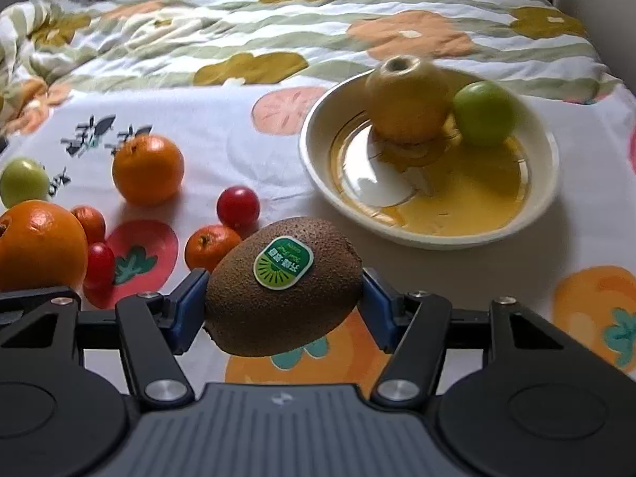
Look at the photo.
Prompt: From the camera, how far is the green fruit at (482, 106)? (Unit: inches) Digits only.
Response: 10.6

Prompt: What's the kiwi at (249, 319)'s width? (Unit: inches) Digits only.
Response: 2.1

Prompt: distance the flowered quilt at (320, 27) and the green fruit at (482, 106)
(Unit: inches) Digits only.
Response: 28.0

